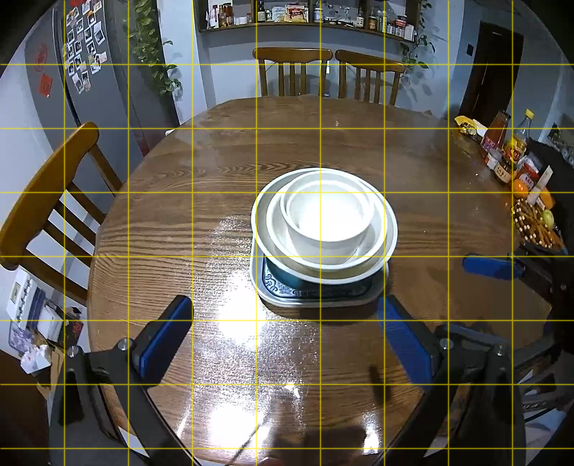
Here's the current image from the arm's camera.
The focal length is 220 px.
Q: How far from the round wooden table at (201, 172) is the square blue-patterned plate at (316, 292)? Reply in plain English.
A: 28.8 centimeters or so.
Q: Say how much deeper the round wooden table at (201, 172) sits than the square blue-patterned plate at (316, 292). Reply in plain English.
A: The round wooden table at (201, 172) is 14.0 centimeters farther back.
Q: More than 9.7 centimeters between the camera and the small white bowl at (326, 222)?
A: Yes.
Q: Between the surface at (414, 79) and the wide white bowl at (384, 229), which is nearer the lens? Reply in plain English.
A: Should be the wide white bowl at (384, 229).
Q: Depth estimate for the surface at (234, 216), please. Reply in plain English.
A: About 29.6 centimeters from the camera.
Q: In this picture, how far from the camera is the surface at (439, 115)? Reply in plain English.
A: I'd estimate 126.9 centimeters.
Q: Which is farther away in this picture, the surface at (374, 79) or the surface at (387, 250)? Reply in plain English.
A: It's the surface at (374, 79).
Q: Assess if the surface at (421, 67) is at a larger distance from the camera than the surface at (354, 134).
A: Yes.
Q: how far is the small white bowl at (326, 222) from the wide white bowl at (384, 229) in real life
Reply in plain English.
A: I get 5.5 centimeters.
